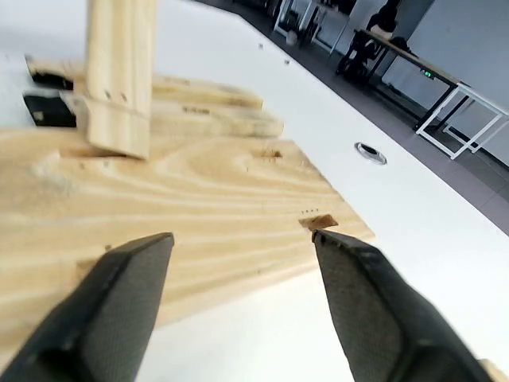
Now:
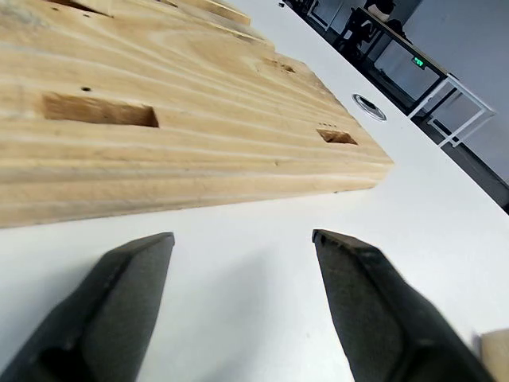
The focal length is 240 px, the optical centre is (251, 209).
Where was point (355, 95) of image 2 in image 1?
[356, 144]
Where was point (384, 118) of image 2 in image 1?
[385, 162]
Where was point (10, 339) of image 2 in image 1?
out of view
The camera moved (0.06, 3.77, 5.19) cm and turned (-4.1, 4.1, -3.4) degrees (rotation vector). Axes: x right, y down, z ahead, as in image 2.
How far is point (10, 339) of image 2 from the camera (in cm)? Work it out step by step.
In image 1: out of view, so can't triangulate
Estimated depth ~ 7.3 cm
